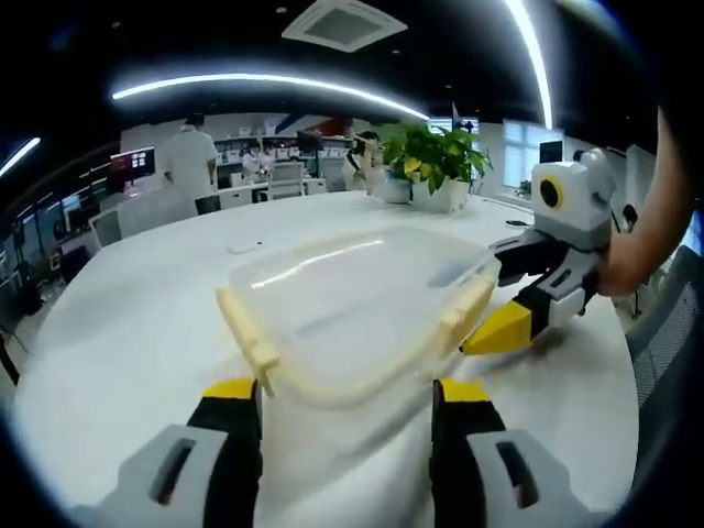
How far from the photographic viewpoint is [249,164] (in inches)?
144.19

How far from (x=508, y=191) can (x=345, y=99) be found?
4427 mm

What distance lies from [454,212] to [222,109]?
18.433 ft

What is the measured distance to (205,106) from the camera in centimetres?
327.4

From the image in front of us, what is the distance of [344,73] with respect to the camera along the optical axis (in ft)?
9.491

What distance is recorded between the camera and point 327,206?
0.759m

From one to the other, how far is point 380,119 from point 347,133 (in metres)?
1.069

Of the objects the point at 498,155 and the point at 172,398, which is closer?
the point at 172,398

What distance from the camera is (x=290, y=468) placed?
8.5 centimetres

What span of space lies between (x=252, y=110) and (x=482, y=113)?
563.2cm

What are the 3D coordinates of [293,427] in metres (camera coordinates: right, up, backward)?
(-0.032, -0.088, -0.109)

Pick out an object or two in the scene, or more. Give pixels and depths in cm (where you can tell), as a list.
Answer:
- white desk (120, 330)
- yellow latches (248, 340)
- clear container (352, 314)
- potted plant (429, 165): 59.6 cm

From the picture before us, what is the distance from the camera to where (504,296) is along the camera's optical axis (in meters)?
0.230

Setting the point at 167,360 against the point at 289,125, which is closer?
the point at 167,360

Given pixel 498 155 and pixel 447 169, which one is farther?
pixel 498 155

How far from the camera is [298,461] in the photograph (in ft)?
0.293

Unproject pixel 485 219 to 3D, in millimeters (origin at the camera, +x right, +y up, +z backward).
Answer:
(451, 177, -656)

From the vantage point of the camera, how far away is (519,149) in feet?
11.954
